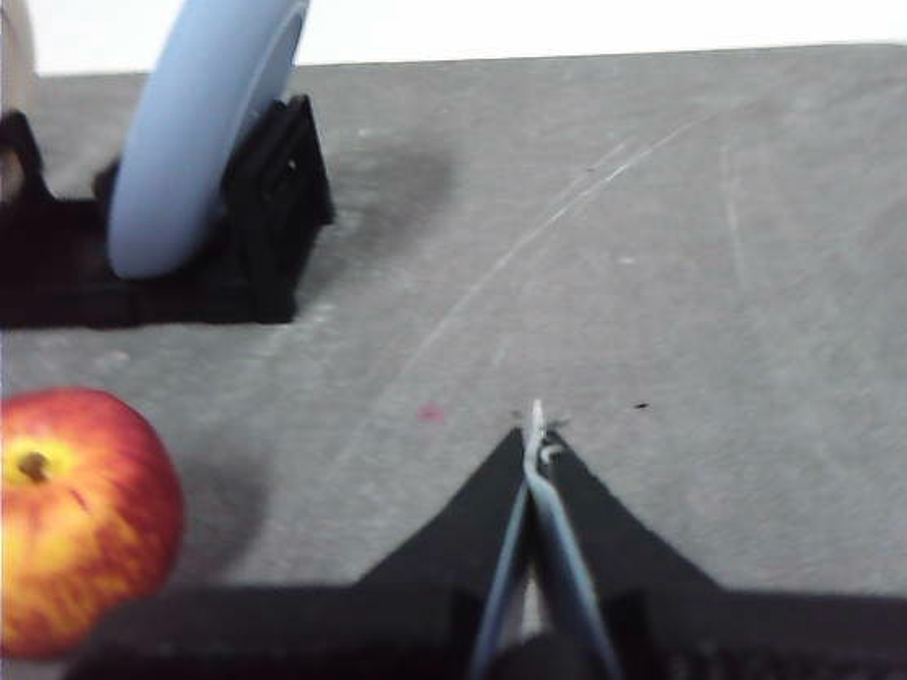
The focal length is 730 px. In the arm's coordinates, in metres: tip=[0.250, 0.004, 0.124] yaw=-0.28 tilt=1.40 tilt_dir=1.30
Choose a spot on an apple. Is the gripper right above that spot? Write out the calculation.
Apple: at (92, 491)
Spot straight below the gripper: below the picture
Gap right in the picture ~ -0.124 m
Gap up in the picture ~ 0.048 m
Picture right, in the arm's axes = (cos(yaw), sin(yaw)) = (cos(-0.28), sin(-0.28)) = (0.961, -0.276)
Picture up, in the arm's axes = (-sin(yaw), cos(yaw)) = (0.276, 0.961)
Move = gap right * picture right + gap up * picture up = -0.124 * (0.961, -0.276) + 0.048 * (0.276, 0.961) = (-0.106, 0.080) m
Target = tip + move = (0.250, 0.004) + (-0.106, 0.080) = (0.144, 0.084) m
Length of the move = sqrt((-0.106)**2 + 0.080**2) = 0.133 m
Lined up (within 0.02 m)? 0.133 >= 0.02, so no
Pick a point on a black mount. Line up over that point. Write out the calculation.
Black mount: at (59, 282)
Spot straight below the gripper: below the picture
Gap right in the picture ~ -0.259 m
Gap up in the picture ~ 0.246 m
Picture right, in the arm's axes = (cos(yaw), sin(yaw)) = (cos(-0.28), sin(-0.28)) = (0.961, -0.276)
Picture up, in the arm's axes = (-sin(yaw), cos(yaw)) = (0.276, 0.961)
Move = gap right * picture right + gap up * picture up = -0.259 * (0.961, -0.276) + 0.246 * (0.276, 0.961) = (-0.181, 0.308) m
Target = tip + move = (0.250, 0.004) + (-0.181, 0.308) = (0.069, 0.312) m
Length of the move = sqrt((-0.181)**2 + 0.308**2) = 0.357 m
Lined up already (within 0.02 m)? 0.357 >= 0.02, so no
